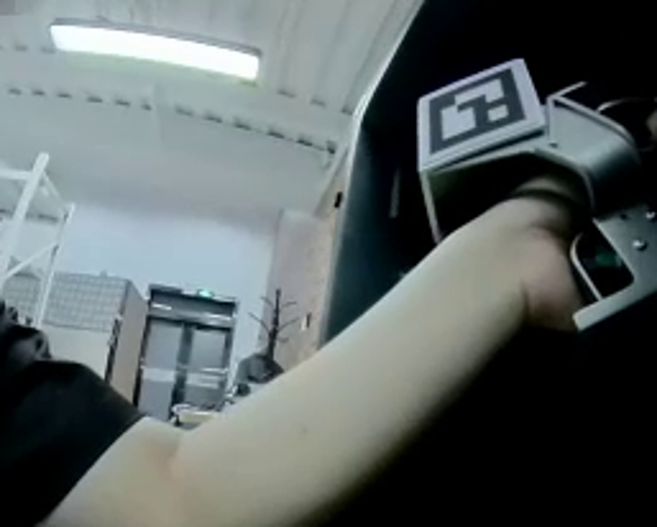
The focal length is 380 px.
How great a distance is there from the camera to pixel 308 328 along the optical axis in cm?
239.4

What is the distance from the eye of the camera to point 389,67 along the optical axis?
0.975ft

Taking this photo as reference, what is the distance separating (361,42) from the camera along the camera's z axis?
2211 millimetres

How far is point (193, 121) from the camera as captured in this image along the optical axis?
9.694ft

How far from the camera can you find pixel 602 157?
0.139m

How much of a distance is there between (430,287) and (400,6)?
226.0 centimetres

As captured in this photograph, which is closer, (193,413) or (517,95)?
(517,95)

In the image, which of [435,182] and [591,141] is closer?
[591,141]

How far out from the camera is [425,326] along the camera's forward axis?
16.3 centimetres

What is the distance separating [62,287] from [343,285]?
143.68 inches

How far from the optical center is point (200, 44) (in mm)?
1905

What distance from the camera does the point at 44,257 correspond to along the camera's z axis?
234.2 cm

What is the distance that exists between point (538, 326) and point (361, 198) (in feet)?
0.616

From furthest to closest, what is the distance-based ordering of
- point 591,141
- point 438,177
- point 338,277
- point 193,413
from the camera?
point 193,413 > point 338,277 > point 438,177 > point 591,141

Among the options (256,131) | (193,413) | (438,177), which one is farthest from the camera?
(256,131)

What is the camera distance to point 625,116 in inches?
6.27

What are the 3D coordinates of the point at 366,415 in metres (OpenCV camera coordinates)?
(0.015, 0.065, 0.157)

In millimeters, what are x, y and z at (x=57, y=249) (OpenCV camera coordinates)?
(-1766, -155, 2377)

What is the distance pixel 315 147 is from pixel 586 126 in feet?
10.043

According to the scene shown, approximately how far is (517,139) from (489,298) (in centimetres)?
7.4

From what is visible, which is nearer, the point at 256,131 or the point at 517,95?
the point at 517,95

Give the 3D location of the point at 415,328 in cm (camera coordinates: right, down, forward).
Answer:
(3.8, 2.8, 16.4)

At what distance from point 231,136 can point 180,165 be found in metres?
0.436
